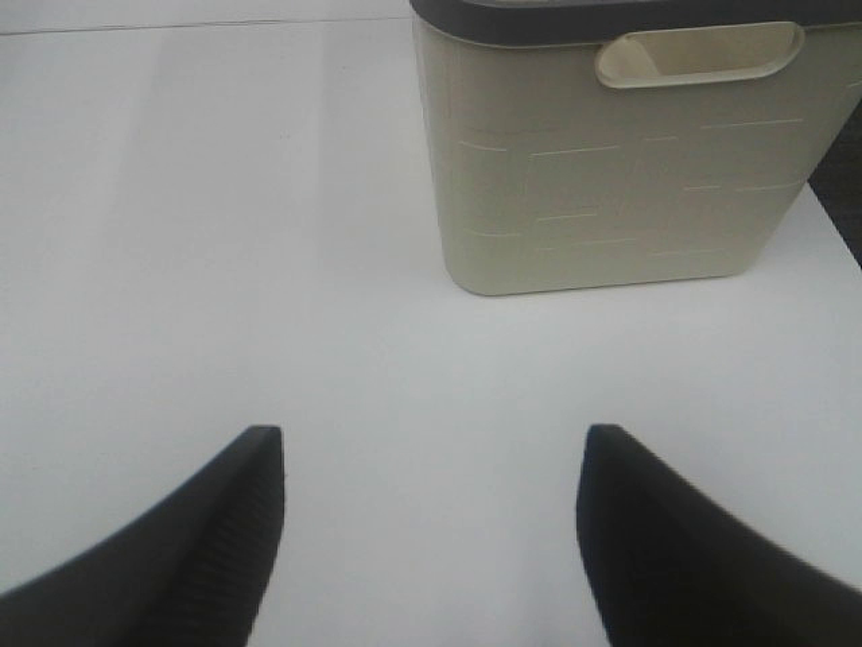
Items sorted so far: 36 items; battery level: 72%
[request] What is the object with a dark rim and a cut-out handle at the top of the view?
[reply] It is a beige storage bin.
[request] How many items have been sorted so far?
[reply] So far, 36 items have been sorted.
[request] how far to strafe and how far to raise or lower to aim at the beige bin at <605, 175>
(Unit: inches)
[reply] 4.0 to the right, then 0.1 up
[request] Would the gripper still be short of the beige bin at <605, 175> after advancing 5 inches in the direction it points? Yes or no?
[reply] Yes.
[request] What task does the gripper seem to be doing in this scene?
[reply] Approaching a container on a table
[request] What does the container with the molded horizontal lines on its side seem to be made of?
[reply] Plastic
